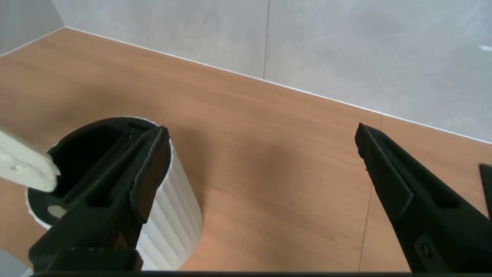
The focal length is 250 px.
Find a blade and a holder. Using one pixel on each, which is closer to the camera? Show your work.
Blade: at (27, 165), depth: about 21.6 cm
Holder: at (172, 211), depth: about 30.6 cm
Comparison: 21.6 < 30.6
Closer to the camera: blade
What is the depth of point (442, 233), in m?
0.07
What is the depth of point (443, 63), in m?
0.48
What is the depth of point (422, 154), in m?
0.55
